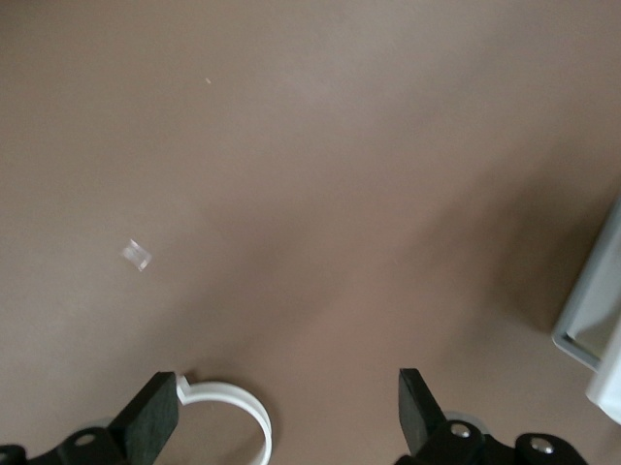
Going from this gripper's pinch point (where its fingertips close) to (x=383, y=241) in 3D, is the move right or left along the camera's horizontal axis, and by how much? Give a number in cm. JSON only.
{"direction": "right", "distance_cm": 9.8}

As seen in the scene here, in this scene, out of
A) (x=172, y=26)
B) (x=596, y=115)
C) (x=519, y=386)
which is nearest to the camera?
(x=172, y=26)

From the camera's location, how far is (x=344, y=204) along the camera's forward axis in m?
0.452

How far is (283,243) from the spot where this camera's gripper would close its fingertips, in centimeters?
29.6

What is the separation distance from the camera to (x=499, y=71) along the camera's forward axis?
1.438 feet

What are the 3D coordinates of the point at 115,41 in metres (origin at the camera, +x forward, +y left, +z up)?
(0.387, 0.205, 0.204)

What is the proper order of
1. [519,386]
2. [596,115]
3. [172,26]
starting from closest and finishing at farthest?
[172,26] < [596,115] < [519,386]

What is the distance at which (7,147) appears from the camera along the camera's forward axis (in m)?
0.397

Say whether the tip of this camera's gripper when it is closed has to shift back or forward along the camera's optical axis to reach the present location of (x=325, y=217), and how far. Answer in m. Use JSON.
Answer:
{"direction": "forward", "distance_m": 0.288}

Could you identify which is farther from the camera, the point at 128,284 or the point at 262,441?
the point at 262,441

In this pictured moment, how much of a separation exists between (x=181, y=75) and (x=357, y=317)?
1.155ft

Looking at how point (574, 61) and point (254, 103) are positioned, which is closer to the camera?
point (254, 103)

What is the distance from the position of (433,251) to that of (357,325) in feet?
0.449

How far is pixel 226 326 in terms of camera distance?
46.9 centimetres

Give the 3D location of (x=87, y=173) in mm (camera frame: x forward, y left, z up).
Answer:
(411, 249, 69)

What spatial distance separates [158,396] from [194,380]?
0.382 m

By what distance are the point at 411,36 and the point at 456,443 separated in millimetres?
432

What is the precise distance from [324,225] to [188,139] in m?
0.183

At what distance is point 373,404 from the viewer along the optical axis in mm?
518

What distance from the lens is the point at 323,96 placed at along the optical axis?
42.3cm

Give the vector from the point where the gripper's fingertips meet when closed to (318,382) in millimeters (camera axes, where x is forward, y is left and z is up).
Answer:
(336, -17, -132)

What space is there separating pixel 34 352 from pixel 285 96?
0.425 meters

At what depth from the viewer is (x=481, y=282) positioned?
49.6 centimetres

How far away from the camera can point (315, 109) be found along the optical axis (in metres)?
0.425

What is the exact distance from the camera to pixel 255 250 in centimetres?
45.2

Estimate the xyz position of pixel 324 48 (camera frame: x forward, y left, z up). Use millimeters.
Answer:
(412, -12, 207)
